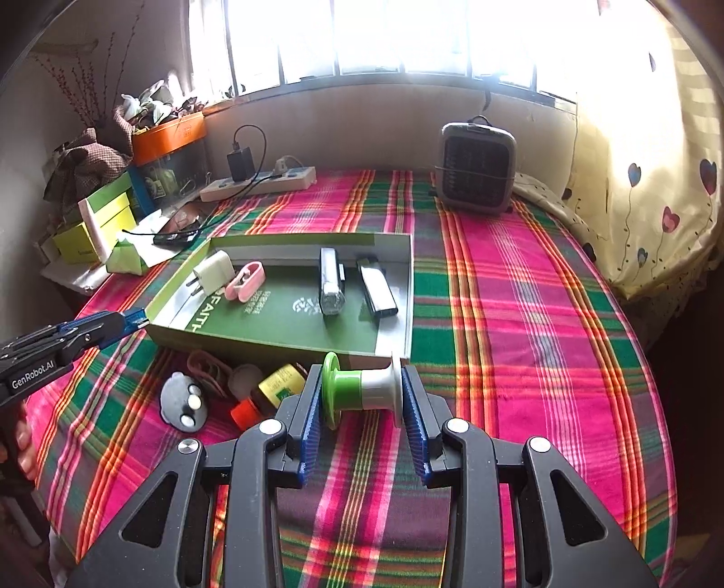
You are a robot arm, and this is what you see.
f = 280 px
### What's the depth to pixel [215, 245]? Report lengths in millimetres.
309 millimetres

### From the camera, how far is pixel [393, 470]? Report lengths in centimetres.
14.6 centimetres

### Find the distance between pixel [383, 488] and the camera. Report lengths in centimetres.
13.8 centimetres

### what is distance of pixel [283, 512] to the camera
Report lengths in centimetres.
12.7 centimetres

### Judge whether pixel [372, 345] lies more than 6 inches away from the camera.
yes

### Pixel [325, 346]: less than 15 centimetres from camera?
no

